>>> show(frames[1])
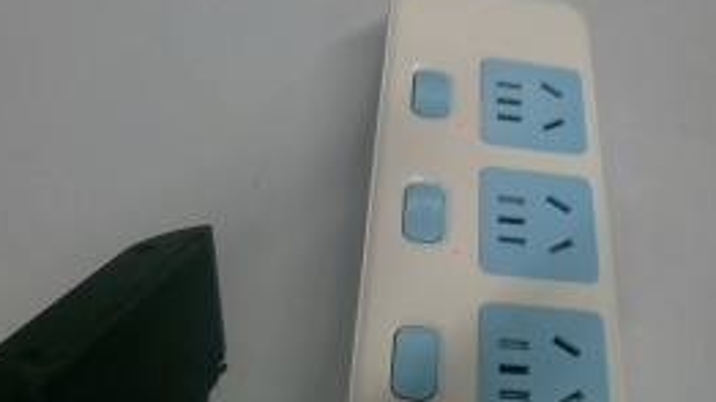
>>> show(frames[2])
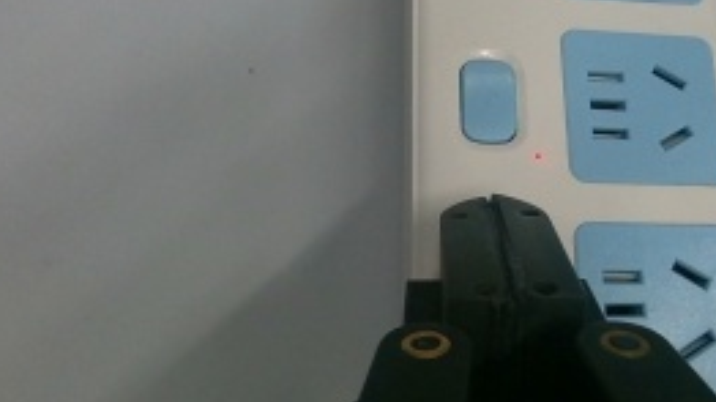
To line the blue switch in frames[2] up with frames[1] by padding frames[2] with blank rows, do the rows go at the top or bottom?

top

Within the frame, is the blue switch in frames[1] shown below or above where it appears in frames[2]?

below

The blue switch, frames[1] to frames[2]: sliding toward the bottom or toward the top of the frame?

toward the top

